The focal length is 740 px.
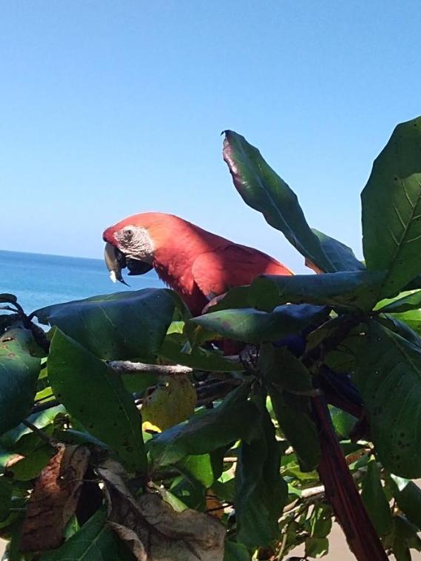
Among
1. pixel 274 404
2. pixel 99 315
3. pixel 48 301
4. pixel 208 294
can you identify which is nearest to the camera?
pixel 99 315

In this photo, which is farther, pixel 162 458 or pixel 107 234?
pixel 107 234

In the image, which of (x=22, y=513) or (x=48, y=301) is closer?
(x=22, y=513)

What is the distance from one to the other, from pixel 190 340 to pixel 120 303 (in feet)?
0.41

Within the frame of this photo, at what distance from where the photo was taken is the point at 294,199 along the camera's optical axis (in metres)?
0.87

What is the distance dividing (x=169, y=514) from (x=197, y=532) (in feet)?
0.10

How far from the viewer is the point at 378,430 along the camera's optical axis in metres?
0.74

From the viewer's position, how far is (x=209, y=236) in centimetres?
230

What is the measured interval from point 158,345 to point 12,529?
62 cm

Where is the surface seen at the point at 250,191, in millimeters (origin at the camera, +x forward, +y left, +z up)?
(802, -43, 95)

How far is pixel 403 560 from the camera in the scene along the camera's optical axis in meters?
1.97

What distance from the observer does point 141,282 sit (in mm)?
5552

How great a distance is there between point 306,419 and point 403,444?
0.39 feet

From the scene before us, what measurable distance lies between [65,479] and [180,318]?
1.32 ft

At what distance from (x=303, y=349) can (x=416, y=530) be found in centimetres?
136

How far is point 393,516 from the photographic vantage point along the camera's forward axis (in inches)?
73.8

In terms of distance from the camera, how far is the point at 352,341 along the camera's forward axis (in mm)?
844

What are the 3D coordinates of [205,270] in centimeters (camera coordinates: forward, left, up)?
(214, 1, 3)

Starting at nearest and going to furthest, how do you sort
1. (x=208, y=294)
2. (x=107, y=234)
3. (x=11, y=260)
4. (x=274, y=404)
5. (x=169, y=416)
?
(x=274, y=404)
(x=169, y=416)
(x=208, y=294)
(x=107, y=234)
(x=11, y=260)

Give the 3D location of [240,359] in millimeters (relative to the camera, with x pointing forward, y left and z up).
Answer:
(840, -34, -90)

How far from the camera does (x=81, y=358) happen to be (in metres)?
0.68

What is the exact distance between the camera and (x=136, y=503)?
0.69 metres

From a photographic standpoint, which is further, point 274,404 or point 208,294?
point 208,294
